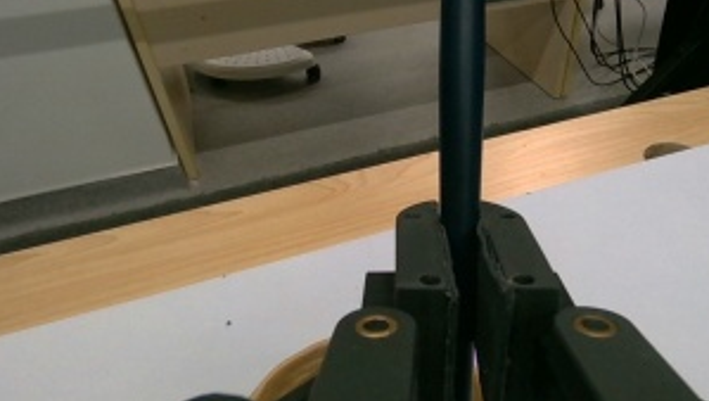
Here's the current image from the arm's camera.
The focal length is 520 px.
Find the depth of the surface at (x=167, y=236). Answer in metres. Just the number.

0.369

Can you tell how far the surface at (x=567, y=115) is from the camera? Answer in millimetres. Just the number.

1572

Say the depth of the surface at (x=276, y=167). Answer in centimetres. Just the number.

145.9

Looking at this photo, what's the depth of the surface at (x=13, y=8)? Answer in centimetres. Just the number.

110.1

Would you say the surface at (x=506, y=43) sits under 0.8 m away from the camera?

nope

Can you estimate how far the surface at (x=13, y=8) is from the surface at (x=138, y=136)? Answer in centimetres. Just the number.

35.3

